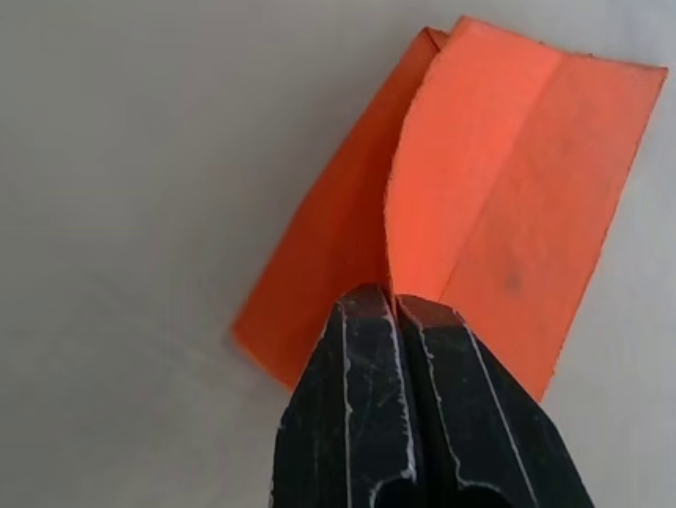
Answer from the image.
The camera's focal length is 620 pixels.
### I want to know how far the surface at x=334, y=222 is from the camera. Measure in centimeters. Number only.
11.2

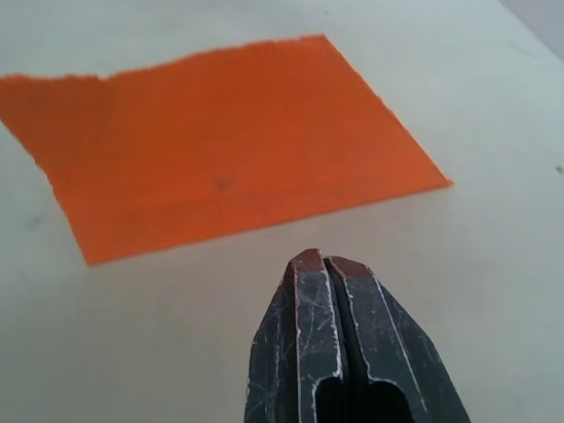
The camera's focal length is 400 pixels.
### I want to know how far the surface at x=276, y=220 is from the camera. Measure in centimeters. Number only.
14.6

